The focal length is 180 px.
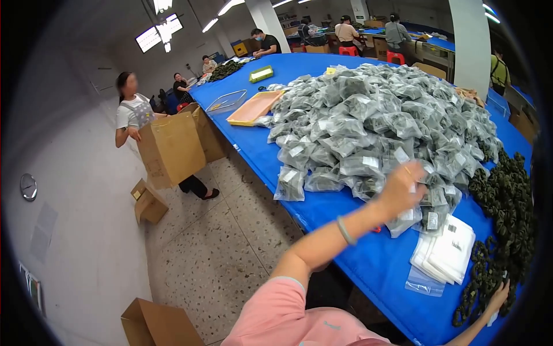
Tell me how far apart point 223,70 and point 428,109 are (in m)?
3.043

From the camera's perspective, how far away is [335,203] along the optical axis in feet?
1.707

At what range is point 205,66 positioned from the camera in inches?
174.15

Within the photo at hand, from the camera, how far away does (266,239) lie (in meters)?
1.352

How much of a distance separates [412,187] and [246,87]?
164.6cm

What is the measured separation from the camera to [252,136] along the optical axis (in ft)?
3.201

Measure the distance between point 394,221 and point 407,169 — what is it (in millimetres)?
161

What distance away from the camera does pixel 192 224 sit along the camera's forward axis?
1.760m

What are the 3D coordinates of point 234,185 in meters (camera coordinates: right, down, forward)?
(-0.437, 0.108, 1.891)

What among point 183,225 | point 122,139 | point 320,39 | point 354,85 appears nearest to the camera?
point 354,85

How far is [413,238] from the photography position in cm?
35.8

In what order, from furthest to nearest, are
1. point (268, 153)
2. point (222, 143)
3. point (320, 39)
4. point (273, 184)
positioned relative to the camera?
point (320, 39) > point (222, 143) > point (268, 153) > point (273, 184)

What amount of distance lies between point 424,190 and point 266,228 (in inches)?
48.18

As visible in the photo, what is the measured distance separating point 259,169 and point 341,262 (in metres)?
0.498

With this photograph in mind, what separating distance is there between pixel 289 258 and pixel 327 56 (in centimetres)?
214.2

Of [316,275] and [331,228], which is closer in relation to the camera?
[331,228]

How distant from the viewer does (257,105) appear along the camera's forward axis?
1.109 m

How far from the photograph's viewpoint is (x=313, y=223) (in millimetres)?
510

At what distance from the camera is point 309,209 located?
1.782 feet

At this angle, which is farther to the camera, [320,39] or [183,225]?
[320,39]

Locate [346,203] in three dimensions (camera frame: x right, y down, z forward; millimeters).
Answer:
(217, 87, 506)

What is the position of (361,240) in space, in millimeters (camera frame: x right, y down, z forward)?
(233, 177, 415)
